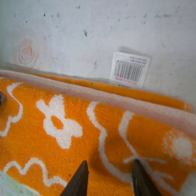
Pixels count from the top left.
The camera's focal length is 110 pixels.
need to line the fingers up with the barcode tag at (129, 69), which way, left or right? right
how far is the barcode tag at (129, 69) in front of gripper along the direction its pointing 35 millimeters
